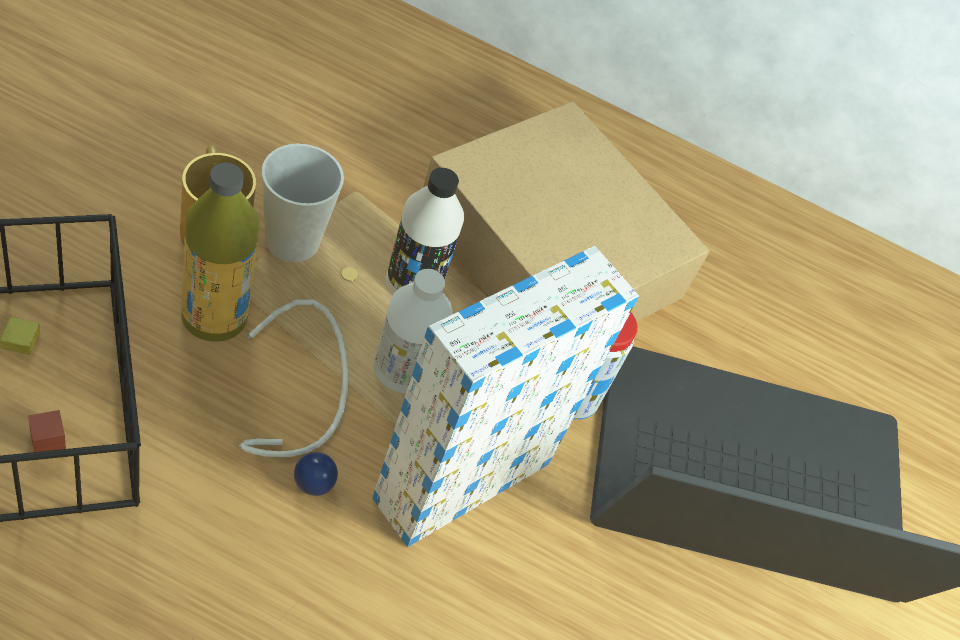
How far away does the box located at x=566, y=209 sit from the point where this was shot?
~1.42m
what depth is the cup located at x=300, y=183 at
~1.40m
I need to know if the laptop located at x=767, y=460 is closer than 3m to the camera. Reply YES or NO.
YES
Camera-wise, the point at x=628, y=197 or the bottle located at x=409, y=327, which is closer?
the bottle located at x=409, y=327
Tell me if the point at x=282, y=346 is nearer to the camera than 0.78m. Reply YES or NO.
NO
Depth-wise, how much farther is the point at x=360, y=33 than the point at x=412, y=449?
~0.51m
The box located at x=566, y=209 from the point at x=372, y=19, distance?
~0.44m
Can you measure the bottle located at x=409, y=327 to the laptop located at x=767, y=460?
~0.43m
